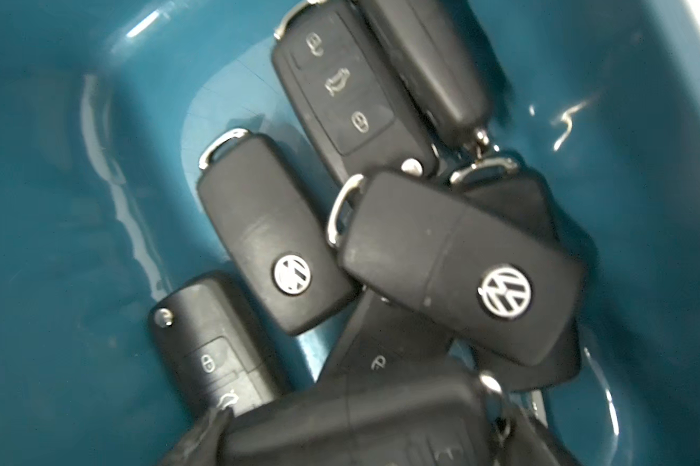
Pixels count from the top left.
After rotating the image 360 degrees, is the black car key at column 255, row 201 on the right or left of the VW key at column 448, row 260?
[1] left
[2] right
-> 1
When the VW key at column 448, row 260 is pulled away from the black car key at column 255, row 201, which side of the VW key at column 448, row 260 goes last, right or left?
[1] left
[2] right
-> 1
